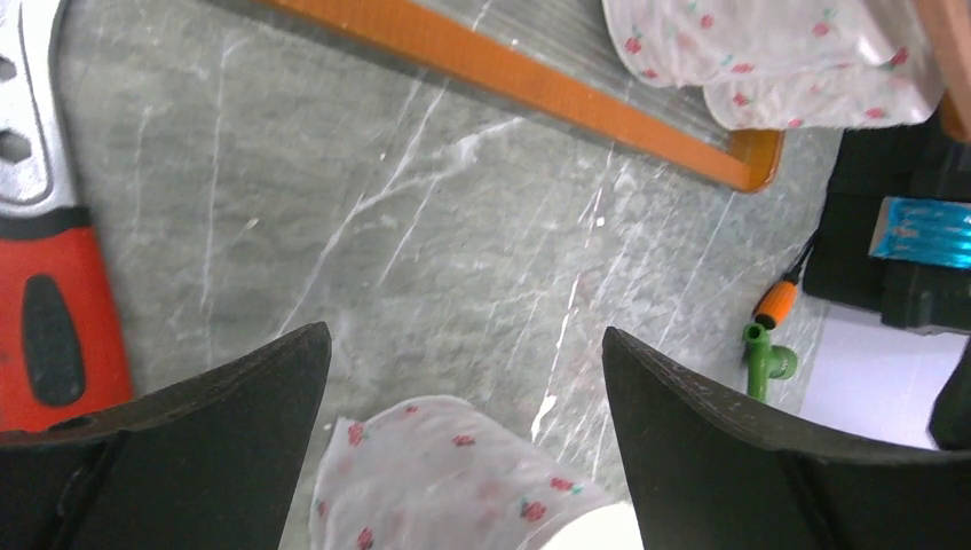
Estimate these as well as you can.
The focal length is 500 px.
**Question:** How far do I shift left or right to line up with the red-handled wrench?
**Answer:** left: 121 mm

**Question:** Guess how far the red-handled wrench is from the lens.
**Answer:** 149 mm

